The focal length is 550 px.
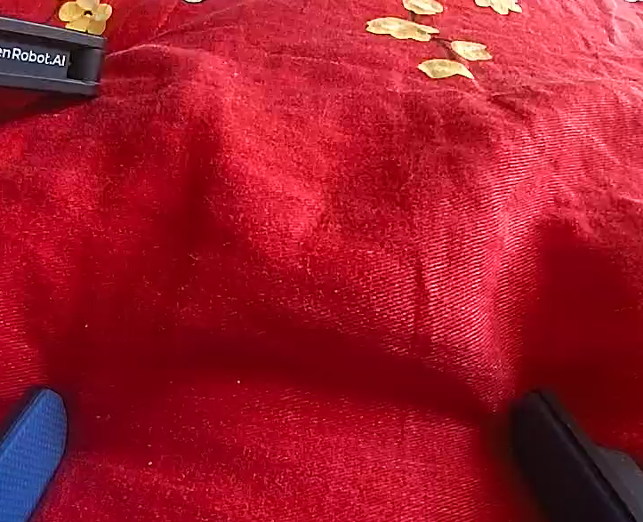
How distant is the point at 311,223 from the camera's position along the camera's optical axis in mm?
119

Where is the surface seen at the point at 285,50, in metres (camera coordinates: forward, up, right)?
(0.168, 0.069, -0.011)

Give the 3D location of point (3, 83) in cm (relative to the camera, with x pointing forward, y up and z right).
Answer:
(13.5, 5.2, -9.3)

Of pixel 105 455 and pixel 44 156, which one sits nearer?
pixel 105 455

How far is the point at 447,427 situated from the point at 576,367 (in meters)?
0.03

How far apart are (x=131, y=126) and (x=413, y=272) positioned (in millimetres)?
88

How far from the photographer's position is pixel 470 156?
12.7 cm

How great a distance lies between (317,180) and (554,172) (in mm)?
58

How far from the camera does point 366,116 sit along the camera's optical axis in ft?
0.46

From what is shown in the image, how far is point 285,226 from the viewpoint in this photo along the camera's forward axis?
118 mm

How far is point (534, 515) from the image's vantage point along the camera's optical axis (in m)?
0.09

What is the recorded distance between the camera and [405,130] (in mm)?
136

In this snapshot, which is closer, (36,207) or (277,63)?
(36,207)

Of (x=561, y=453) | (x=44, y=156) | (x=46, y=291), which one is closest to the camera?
(x=561, y=453)

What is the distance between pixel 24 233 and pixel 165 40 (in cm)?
10.0

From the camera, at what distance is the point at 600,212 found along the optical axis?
0.12m

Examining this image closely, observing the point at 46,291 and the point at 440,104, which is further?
the point at 440,104

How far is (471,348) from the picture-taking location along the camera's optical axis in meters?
0.10

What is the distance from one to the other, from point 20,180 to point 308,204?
0.08m

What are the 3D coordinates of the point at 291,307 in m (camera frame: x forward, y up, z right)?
(0.107, -0.009, -0.006)

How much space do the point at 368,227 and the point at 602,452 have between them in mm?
66

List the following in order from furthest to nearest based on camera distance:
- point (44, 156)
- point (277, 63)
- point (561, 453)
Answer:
point (277, 63) > point (44, 156) > point (561, 453)

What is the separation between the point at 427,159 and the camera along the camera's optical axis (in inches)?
5.06
